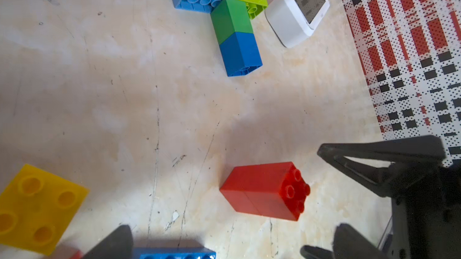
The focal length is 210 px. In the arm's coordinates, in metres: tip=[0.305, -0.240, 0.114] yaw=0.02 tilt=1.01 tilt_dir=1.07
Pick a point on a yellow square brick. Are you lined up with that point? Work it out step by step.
Yellow square brick: pixel (27, 220)
Going straight down, the gripper lands at: (156, 221)
Offset right in the picture ≈ -0.076 m
Offset up in the picture ≈ 0.007 m
Picture right, in the arm's axes = (cos(yaw), sin(yaw)) = (cos(0.02), sin(0.02)) = (1.000, 0.020)
Picture up, in the arm's axes = (-sin(yaw), cos(yaw)) = (-0.020, 1.000)
Move = offset right · picture right + offset up · picture up = -0.076 · (1.000, 0.020) + 0.007 · (-0.020, 1.000) = (-0.076, 0.005) m
Target = tip + move = (0.305, -0.240) + (-0.076, 0.005) = (0.229, -0.235) m
Length of the move = √((-0.076)² + 0.005²) = 0.076 m
Lined up (within 0.02 m)? 0.076 ≥ 0.02, so no
